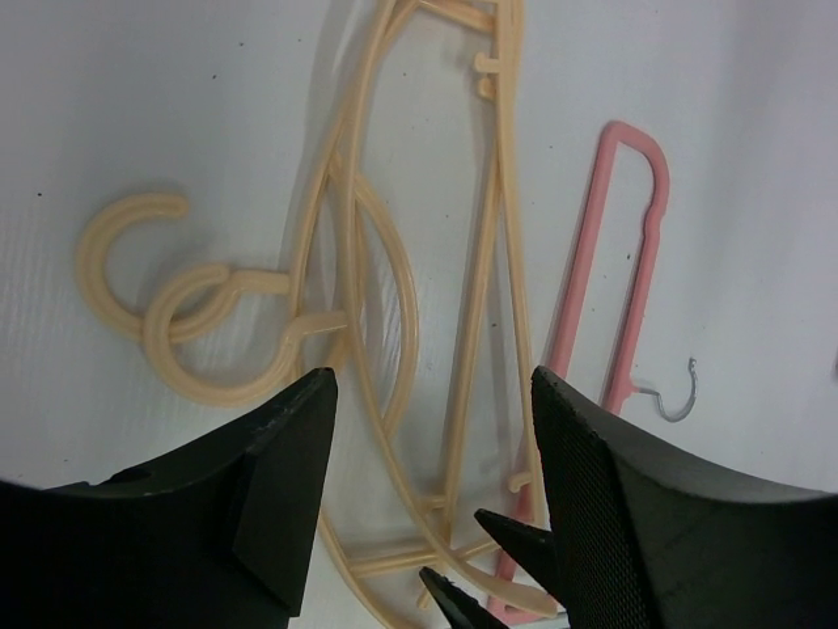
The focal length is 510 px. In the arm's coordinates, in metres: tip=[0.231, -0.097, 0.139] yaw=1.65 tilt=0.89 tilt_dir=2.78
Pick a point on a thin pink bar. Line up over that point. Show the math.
Thin pink bar: pixel (618, 134)
Spot straight below the gripper: (324, 337)
Gap right in the picture: about 0.203 m
Gap up in the picture: about 0.121 m
Picture right, in the arm's axes = (cos(yaw), sin(yaw)) = (cos(1.65), sin(1.65)) = (-0.079, 0.997)
Picture up, in the arm's axes = (-sin(yaw), cos(yaw)) = (-0.997, -0.079)
Move = gap right * picture right + gap up * picture up = 0.203 * (-0.079, 0.997) + 0.121 * (-0.997, -0.079) = (-0.137, 0.193) m
Target = tip + move = (0.231, -0.097) + (-0.137, 0.193) = (0.094, 0.096) m
Distance to move = sqrt((-0.137)^2 + 0.193^2) = 0.237 m
Lined up to begin with (within 0.02 m)? 0.237 >= 0.02, so no
